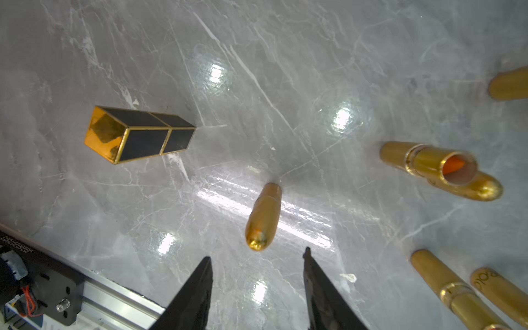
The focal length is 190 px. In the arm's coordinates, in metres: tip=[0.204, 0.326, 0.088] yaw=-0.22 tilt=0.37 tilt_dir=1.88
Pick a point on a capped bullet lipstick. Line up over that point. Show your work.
Capped bullet lipstick: pixel (262, 216)
Going straight down, the gripper lands at: (275, 208)
Gap right in the image ≈ -0.001 m
Gap up in the image ≈ 0.019 m (measured in the arm's xy plane; from this camera angle, the point appears below the landing spot)
Image right, in the arm's axes = (cos(yaw), sin(yaw)) = (cos(-0.22), sin(-0.22)) = (0.976, -0.218)
Image up, in the arm's axes = (-sin(yaw), cos(yaw)) = (0.218, 0.976)
Move = gap right * image right + gap up * image up = -0.001 * (0.976, -0.218) + 0.019 * (0.218, 0.976) = (0.003, 0.019) m
New position = tip + move = (0.204, 0.326) + (0.003, 0.019) = (0.207, 0.345) m
Distance to move = sqrt(0.003^2 + 0.019^2) = 0.019 m
Lined up before the move (within 0.02 m)? 0.019 < 0.02, so yes
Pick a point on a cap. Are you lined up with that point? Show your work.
Cap: pixel (142, 141)
Going straight down, the gripper lands at: (275, 208)
Gap right in the image ≈ -0.077 m
Gap up in the image ≈ 0.059 m
Image right, in the arm's axes = (cos(yaw), sin(yaw)) = (cos(-0.22), sin(-0.22)) = (0.976, -0.218)
Image up, in the arm's axes = (-sin(yaw), cos(yaw)) = (0.218, 0.976)
Move = gap right * image right + gap up * image up = -0.077 * (0.976, -0.218) + 0.059 * (0.218, 0.976) = (-0.062, 0.074) m
New position = tip + move = (0.204, 0.326) + (-0.062, 0.074) = (0.142, 0.400) m
Distance to move = sqrt((-0.062)^2 + 0.074^2) = 0.097 m
Lined up (within 0.02 m)? 0.097 >= 0.02, so no
